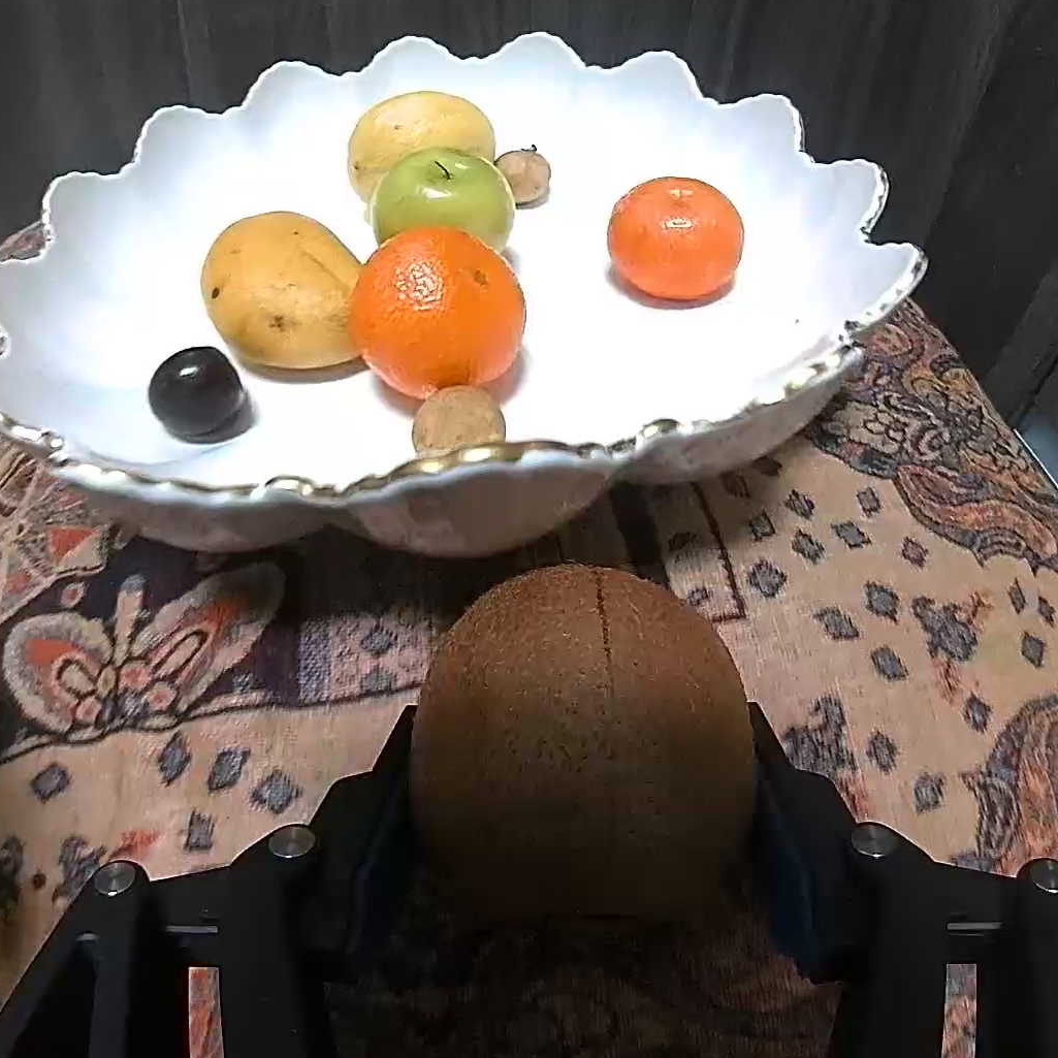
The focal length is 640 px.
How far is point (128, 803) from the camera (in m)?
0.106
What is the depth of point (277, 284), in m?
0.153
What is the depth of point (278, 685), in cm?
12.7
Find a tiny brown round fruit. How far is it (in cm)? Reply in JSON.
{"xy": [584, 744], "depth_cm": 7.9}
